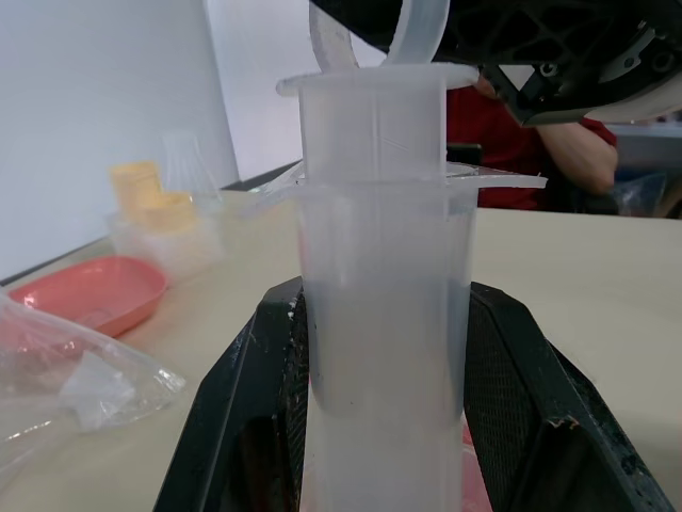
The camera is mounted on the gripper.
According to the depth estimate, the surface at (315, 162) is 0.078 m from the camera.
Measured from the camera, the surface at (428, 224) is 0.075 m away.
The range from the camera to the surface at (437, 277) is 0.078 m.
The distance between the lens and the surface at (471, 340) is 0.084 m.
